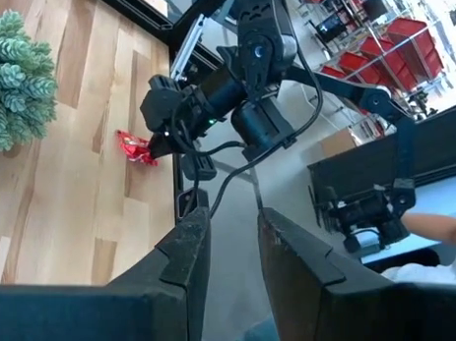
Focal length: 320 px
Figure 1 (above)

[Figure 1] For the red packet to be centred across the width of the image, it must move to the right.
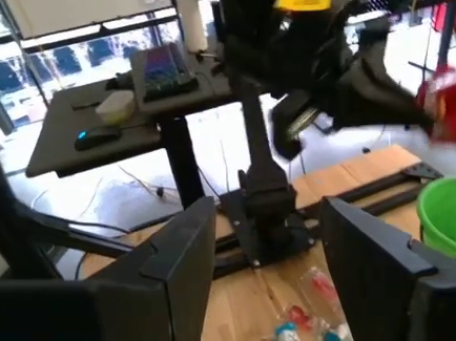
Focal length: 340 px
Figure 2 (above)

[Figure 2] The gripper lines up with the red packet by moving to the right.
